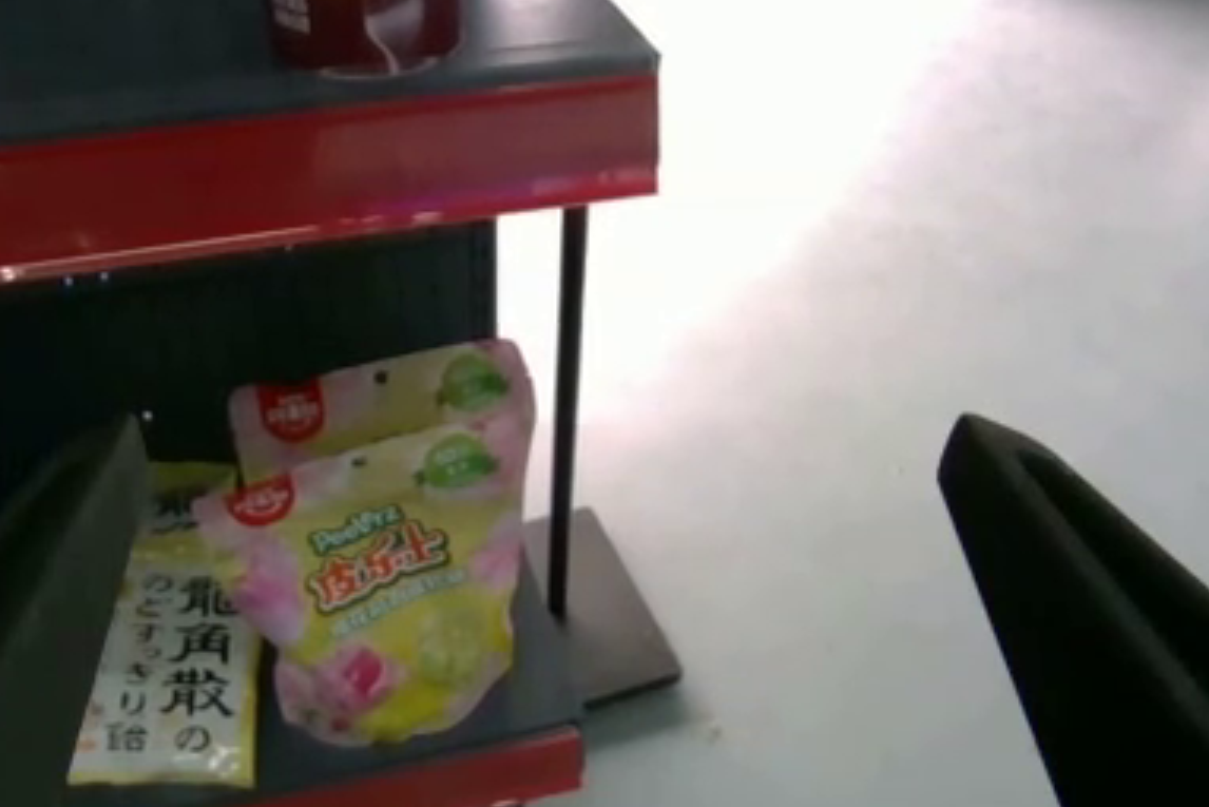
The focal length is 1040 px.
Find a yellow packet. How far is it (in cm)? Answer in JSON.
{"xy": [368, 545], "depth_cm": 58.3}
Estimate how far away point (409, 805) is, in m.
0.667
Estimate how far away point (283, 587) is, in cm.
57.6
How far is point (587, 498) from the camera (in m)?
1.612
